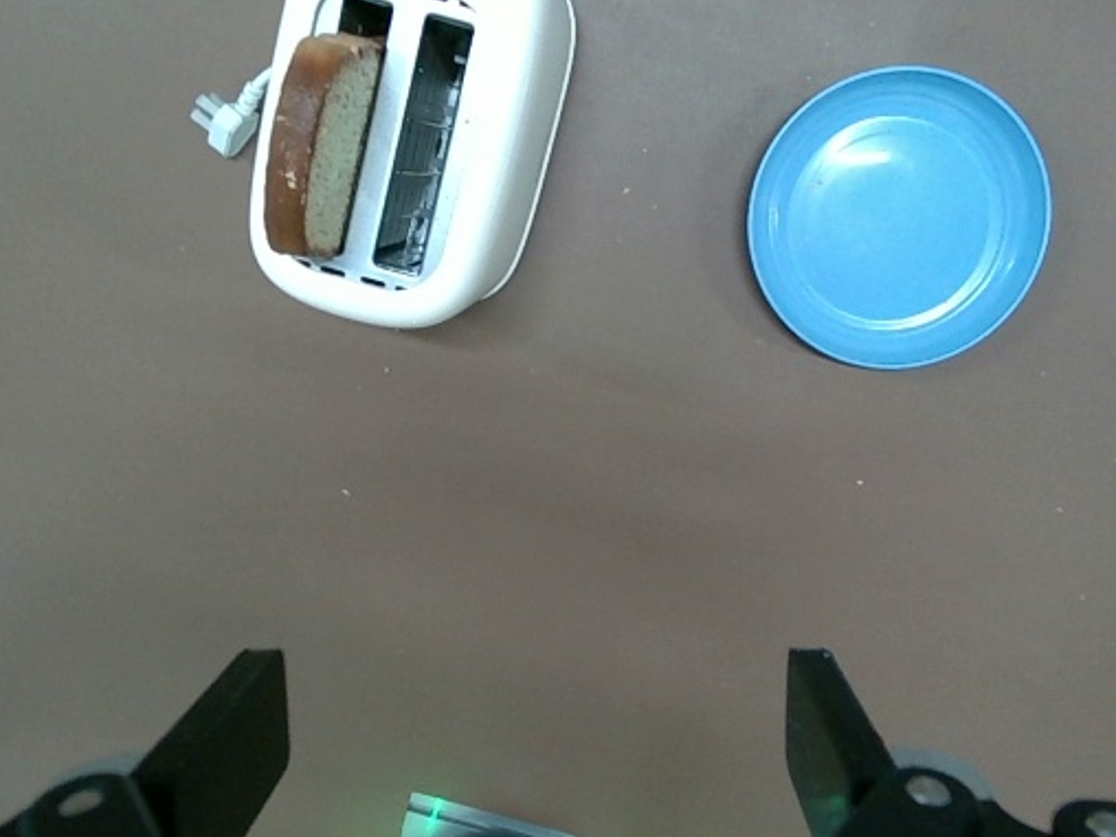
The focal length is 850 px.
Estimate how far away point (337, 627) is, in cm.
66.3
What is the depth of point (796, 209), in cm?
57.3
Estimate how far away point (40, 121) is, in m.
0.593
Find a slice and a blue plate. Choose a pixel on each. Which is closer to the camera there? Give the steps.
Slice: at (335, 71), depth ≈ 36.6 cm
Blue plate: at (901, 192), depth ≈ 56.9 cm
Comparison: 36.6 < 56.9
Closer: slice
